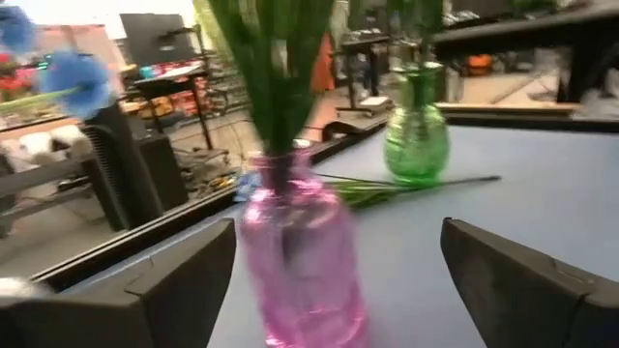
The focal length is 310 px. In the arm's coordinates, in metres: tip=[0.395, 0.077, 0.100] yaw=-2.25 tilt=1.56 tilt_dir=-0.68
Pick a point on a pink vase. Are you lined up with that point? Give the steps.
Pink vase: pixel (301, 261)
Going straight down, the gripper lands: below the picture
Gap right in the picture ~ -0.019 m
Gap up in the picture ~ 0.032 m
Picture right, in the arm's axes = (cos(yaw), sin(yaw)) = (cos(-2.25), sin(-2.25)) = (-0.628, -0.778)
Picture up, in the arm's axes = (-sin(yaw), cos(yaw)) = (0.778, -0.628)
Move = gap right * picture right + gap up * picture up = -0.019 * (-0.628, -0.778) + 0.032 * (0.778, -0.628) = (0.037, -0.005) m
Goal = tip + move = (0.395, 0.077) + (0.037, -0.005) = (0.432, 0.072) m
Length of the move = sqrt(0.037**2 + (-0.005)**2) = 0.037 m
Lined up (within 0.02 m)? 0.037 >= 0.02, so no
